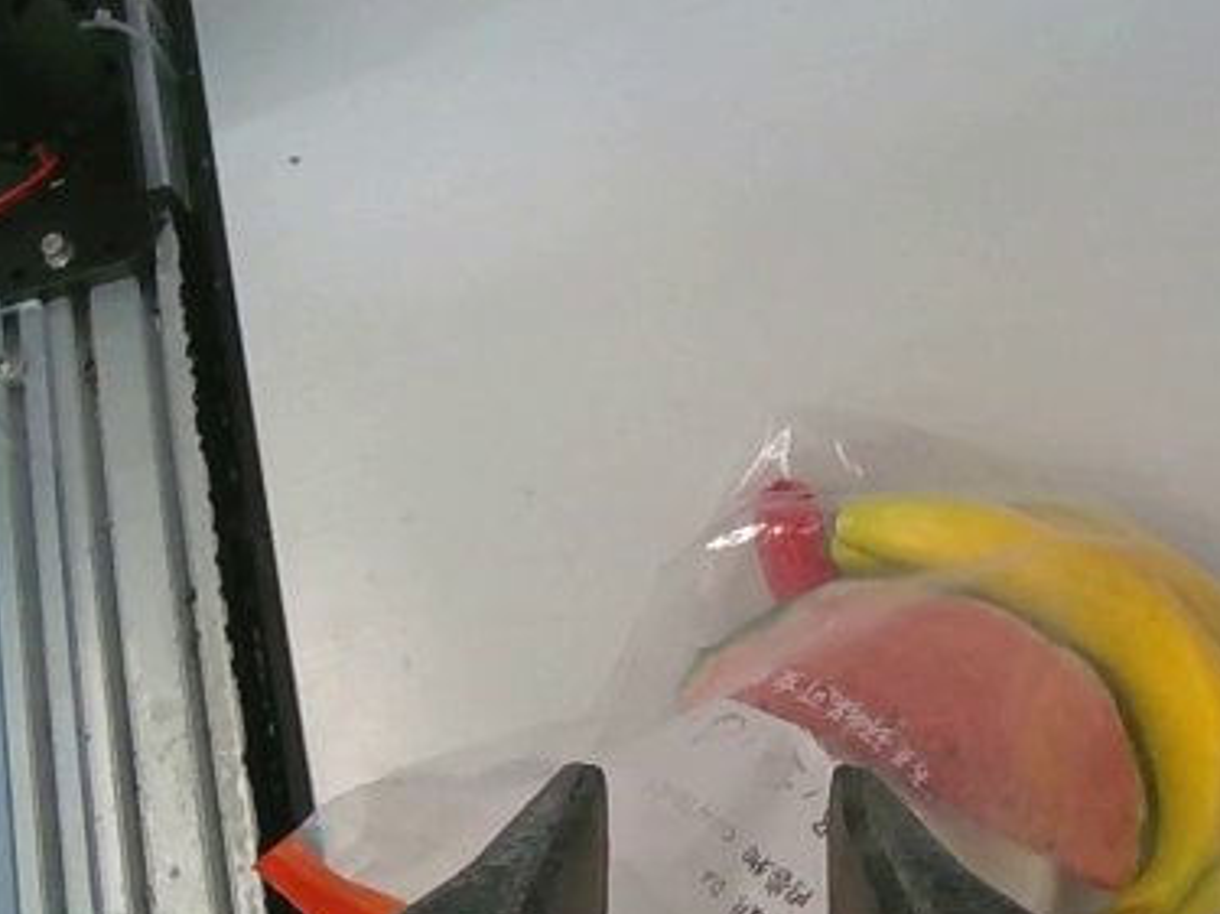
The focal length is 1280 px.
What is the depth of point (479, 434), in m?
0.494
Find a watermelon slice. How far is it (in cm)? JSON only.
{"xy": [925, 687], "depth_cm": 32.8}
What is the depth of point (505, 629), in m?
0.466
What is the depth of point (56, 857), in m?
0.457
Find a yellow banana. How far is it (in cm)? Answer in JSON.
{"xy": [1084, 590], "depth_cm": 36.5}
